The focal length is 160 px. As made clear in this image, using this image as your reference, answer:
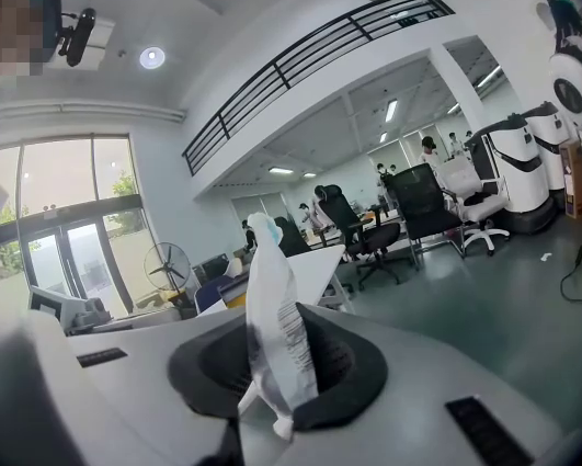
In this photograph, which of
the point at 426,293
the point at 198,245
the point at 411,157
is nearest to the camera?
the point at 426,293

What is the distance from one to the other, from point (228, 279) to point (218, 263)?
86.19 inches

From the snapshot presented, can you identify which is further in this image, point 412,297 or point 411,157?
point 411,157

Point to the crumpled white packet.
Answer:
(275, 327)

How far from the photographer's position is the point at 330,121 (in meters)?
2.998

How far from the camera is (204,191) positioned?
3517mm

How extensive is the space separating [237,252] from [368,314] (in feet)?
12.223

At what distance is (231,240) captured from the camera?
171.63 inches

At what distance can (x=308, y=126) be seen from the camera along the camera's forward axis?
9.800 ft

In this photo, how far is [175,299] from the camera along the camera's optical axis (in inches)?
98.63

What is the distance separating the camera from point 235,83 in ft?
8.167

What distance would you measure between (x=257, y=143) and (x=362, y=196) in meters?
4.413

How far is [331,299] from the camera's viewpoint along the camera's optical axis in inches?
39.15

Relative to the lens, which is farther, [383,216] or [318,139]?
[318,139]

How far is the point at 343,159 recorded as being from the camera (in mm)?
5663

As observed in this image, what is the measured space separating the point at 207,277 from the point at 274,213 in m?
3.936

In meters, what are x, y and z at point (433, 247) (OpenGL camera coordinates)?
(1.731, -0.193, -1.693)

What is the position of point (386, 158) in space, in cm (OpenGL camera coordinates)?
(321.1, 243.9, -485.1)
